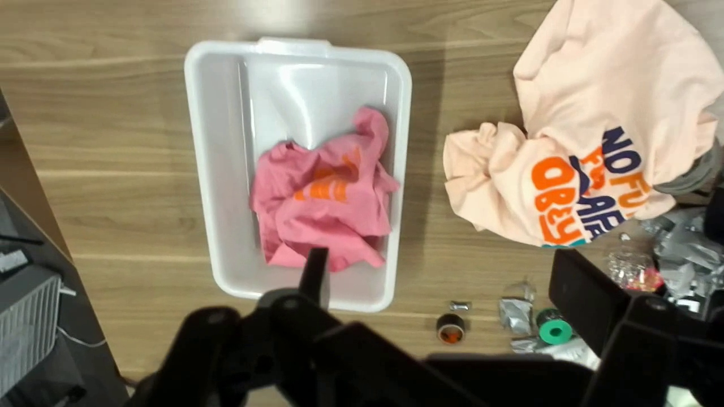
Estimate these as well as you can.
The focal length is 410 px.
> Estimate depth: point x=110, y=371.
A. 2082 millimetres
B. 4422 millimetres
A
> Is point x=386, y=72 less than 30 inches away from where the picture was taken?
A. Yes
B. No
A
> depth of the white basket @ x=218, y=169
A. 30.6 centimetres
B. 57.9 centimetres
B
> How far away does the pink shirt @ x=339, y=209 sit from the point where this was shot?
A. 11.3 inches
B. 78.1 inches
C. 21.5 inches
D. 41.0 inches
C
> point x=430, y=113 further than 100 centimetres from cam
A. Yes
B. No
B
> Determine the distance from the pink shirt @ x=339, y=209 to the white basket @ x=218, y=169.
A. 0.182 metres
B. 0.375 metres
A
